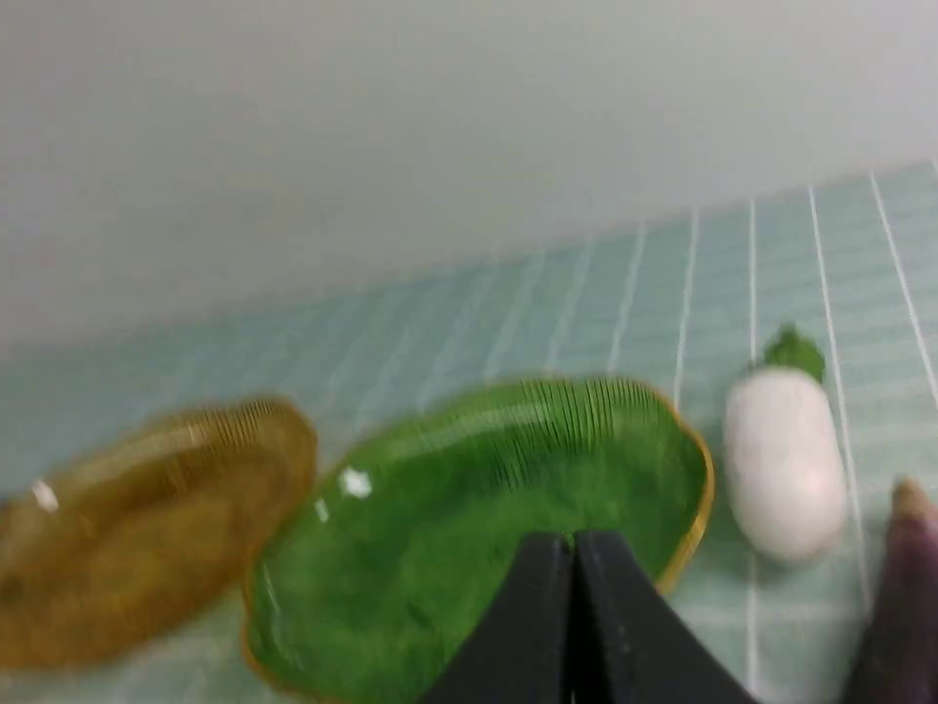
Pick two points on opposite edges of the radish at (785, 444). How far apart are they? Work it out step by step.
True span ≈ 5.5 cm
Endpoints: (723, 456), (836, 436)
Span in the image = √((836 - 723)² + (456 - 436)²) = 115 px
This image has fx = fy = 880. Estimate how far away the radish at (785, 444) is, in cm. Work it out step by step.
Distance = focal length × true span / span in the image = 880 × 5.5 / 115 = 42.1 cm
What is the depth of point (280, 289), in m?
0.93
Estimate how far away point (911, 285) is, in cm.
59.4
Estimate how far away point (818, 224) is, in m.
0.71
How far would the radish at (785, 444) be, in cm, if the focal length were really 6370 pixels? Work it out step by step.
Distance = focal length × true span / span in the image = 6370 × 5.5 / 115 = 304.7 cm
